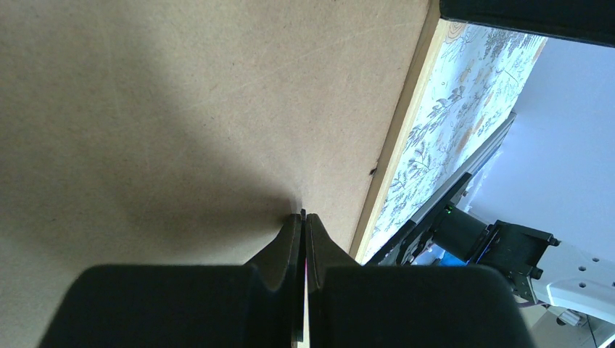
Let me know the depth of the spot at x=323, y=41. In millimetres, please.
107 mm
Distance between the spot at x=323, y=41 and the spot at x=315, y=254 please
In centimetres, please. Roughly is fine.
7 cm
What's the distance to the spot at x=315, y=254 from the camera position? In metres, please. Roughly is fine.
0.09 m
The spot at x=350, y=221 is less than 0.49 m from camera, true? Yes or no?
yes
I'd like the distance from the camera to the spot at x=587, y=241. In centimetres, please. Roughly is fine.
63 cm
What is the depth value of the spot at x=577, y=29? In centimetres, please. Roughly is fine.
12 cm
